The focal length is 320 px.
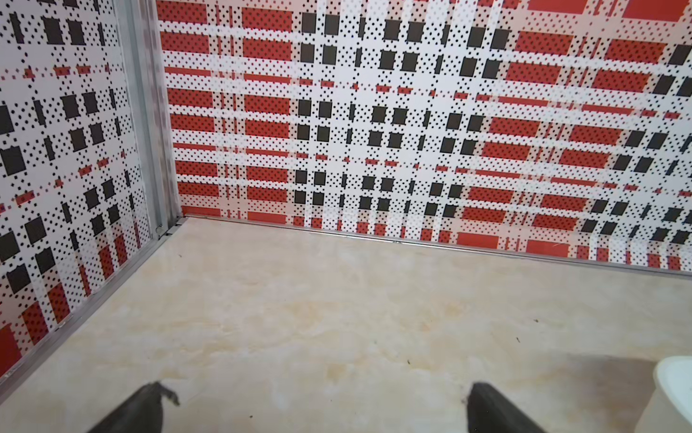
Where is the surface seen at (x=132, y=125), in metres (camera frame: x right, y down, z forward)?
(-0.298, -0.118, 0.413)

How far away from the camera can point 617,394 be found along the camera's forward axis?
30.1cm

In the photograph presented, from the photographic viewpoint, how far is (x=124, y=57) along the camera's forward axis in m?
0.385

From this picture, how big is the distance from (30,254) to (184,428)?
22.9cm

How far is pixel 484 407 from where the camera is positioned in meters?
0.090

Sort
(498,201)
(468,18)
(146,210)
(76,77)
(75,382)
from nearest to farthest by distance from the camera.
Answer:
(75,382) → (76,77) → (468,18) → (146,210) → (498,201)

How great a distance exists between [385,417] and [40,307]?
0.352m

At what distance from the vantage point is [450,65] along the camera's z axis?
0.443m

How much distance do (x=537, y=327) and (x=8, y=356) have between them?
52.9 cm

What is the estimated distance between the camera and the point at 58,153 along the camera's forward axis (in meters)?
0.302

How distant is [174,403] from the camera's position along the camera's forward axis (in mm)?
233

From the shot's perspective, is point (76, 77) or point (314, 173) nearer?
point (76, 77)

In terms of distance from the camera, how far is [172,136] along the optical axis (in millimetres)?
468

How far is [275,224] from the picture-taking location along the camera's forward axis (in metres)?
0.529

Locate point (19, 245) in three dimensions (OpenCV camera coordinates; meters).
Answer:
(-0.311, 0.026, 0.268)

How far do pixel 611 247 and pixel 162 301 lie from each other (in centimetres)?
65.8

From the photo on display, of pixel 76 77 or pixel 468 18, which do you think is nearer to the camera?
pixel 76 77

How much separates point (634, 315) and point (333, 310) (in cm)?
35.2

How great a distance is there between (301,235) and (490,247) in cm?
31.0

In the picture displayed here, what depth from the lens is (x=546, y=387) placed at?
0.296 metres

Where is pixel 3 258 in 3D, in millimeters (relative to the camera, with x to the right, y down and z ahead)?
(-312, 36, 254)

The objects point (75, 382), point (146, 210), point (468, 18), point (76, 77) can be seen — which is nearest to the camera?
point (75, 382)

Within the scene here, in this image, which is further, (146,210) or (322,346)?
(146,210)
